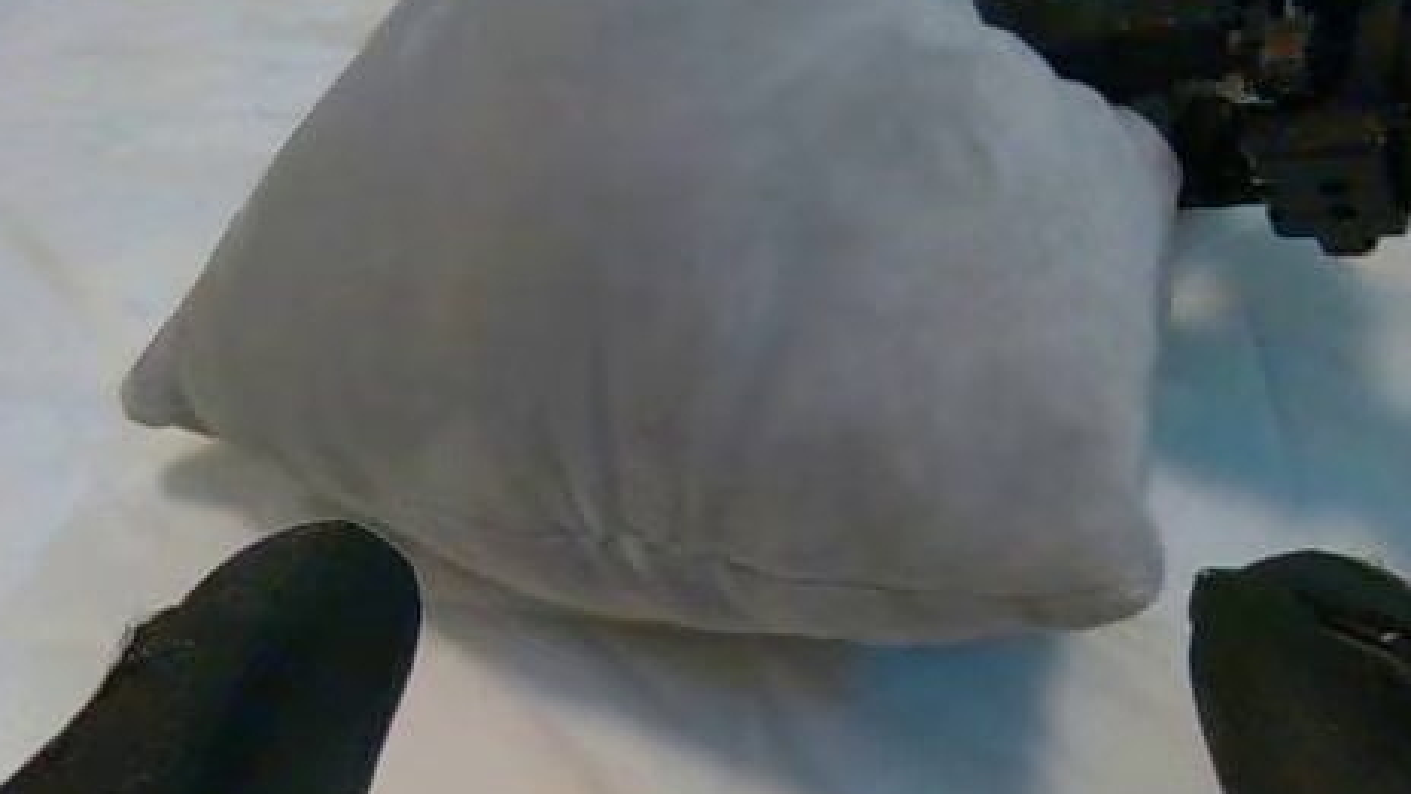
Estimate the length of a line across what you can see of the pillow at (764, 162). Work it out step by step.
Actual span ≈ 17.3 cm
Endpoints: (330, 90), (1167, 229)
Apparent span = √((1167 − 330)² + (229 − 90)²) = 848 px
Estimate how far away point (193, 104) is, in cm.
48.2
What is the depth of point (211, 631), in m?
0.080
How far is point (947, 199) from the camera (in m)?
0.204
